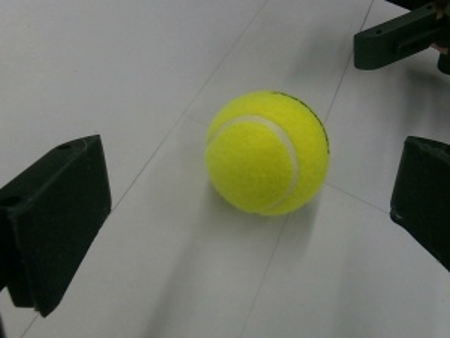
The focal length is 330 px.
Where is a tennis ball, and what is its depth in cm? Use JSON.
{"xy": [268, 142], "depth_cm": 14.8}
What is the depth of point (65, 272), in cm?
7.3
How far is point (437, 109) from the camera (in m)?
0.277
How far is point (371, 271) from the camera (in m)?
0.192
